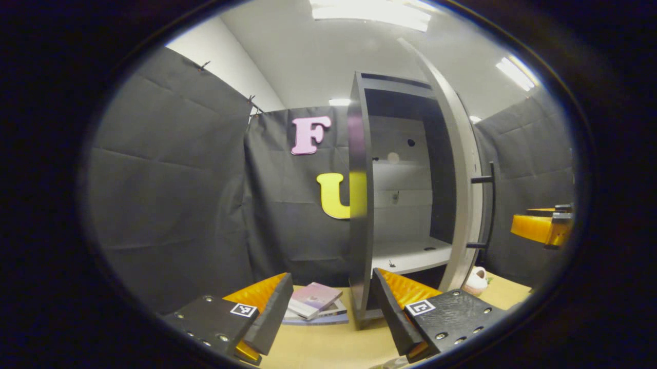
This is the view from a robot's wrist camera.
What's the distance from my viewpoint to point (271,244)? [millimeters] About 987 mm
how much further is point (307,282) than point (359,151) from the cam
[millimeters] About 481 mm
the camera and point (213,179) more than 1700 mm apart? No
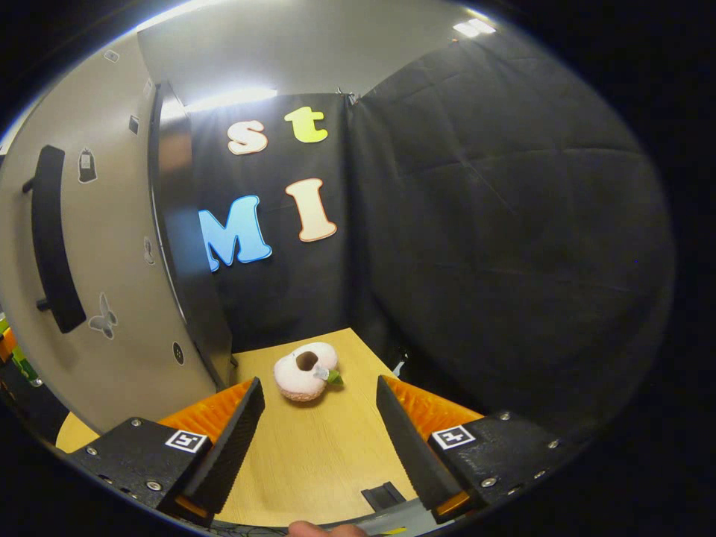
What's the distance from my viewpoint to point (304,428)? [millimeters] About 400 mm
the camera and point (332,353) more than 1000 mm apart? No
